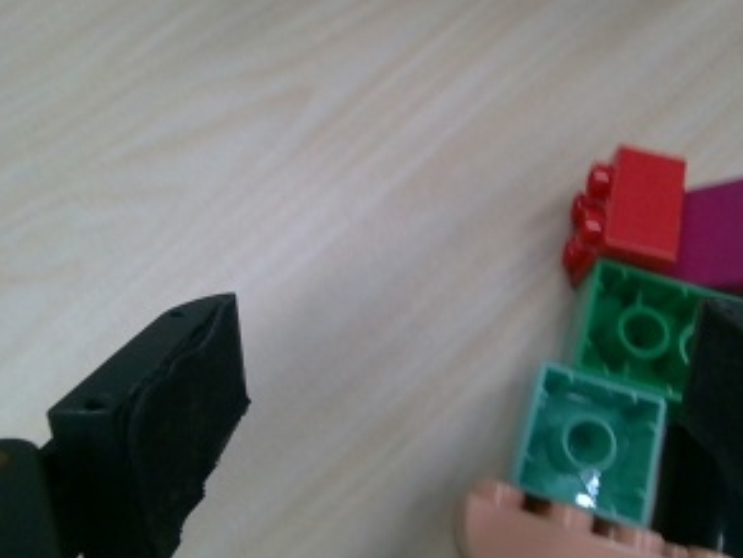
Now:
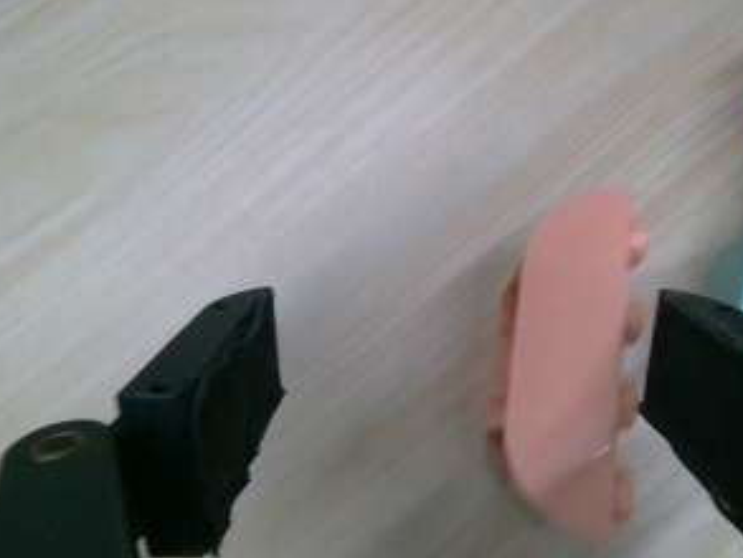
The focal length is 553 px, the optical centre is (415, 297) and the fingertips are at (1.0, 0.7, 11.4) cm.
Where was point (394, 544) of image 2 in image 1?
out of view
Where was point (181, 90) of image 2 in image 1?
[77, 249]
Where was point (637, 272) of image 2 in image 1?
[463, 401]
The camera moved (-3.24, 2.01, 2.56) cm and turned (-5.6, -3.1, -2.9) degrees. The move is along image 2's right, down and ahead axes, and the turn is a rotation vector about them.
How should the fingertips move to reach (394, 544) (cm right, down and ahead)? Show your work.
In image 1: out of view, so can't triangulate
Estimated depth: about 12.1 cm
Right of the camera = (x - centre x) * depth / focal length = (394 - 415) * 12.1 / 553 = -0.5 cm
Down from the camera = (y - centre y) * depth / focal length = (544 - 297) * 12.1 / 553 = 5.4 cm
From the fingertips = (right, down, depth) - fingertips = (-0.5, 5.4, 12.1) - (1.0, 0.7, 11.4) = (-1.5, 4.7, 0.7) cm
If I closed now, would that point be between the fingertips? no
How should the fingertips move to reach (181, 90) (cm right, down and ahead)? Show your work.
In image 1: (77, 249)
Lens distortion: small
With the camera's turn undone = (77, 249) rotated by (5.6, 3.1, 2.9) degrees = (116, 180)
Shift in y = 180 - 90 = 90 px
Pixels from centre = 180 - 297 = -117 px
Depth = (focal length * move down - pixels from centre * move ahead) / shift = (553 * 2.01 - (-117) * 2.56) / 90 = (1111.53 - (-299.52)) / 90 = 1411.05 / 90 = 15.7 cm
Right of the camera = (x - centre x) * depth / focal length = (181 - 415) * 15.7 / 553 = -6.6 cm
Down from the camera = (y - centre y) * depth / focal length = (90 - 297) * 15.7 / 553 = -5.9 cm
From the fingertips = (right, down, depth) - fingertips = (-6.6, -5.9, 15.7) - (1.0, 0.7, 11.4) = (-7.6, -6.6, 4.3) cm
If I closed now, would that point be between the fingertips? no
